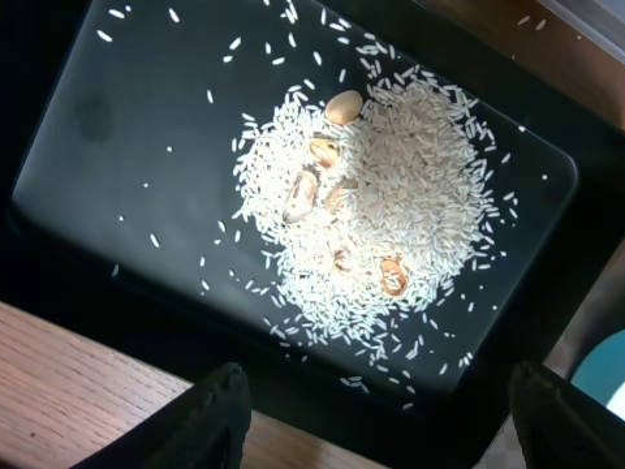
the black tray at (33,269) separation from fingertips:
19.3 centimeters
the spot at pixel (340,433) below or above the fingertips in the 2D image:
below
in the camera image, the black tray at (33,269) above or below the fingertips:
above
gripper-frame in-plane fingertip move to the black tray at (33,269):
left by 16.2 centimeters, down by 3.0 centimeters
